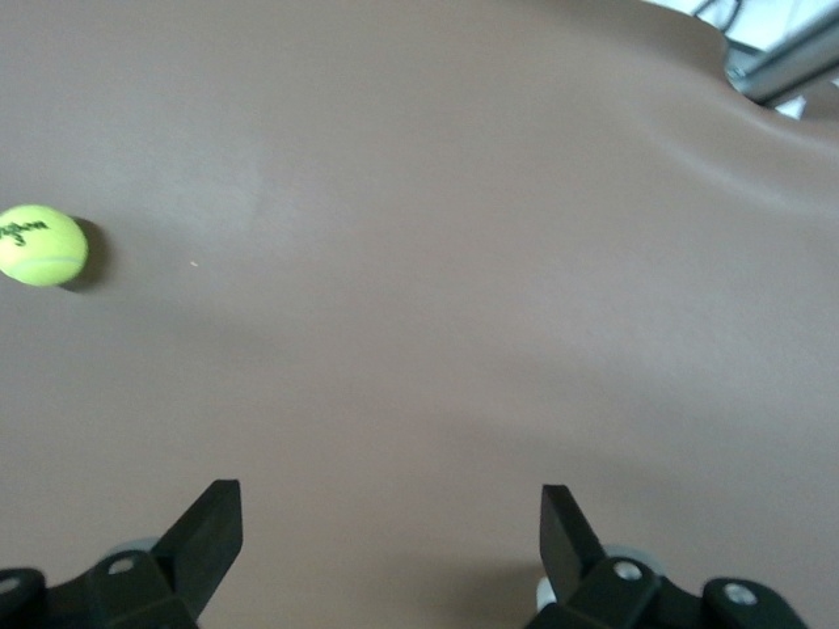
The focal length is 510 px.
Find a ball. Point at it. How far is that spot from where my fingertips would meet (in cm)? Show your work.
Where the fingertips would meet: at (391, 512), depth ≈ 16.4 cm
Ball: at (42, 241), depth ≈ 41.5 cm
Ahead = object depth − fingertip depth = 41.5 − 16.4 = 25.1 cm
Right of the fingertips ≈ -30.4 cm
Down from the fingertips ≈ -12.7 cm
Straight-line distance = √(ahead² + right² + down²) = √(25.1² + (-30.4)² + (-12.7)²) = 41.4 cm
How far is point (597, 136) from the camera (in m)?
0.471
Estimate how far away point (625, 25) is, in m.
0.463
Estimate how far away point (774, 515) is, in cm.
50.2
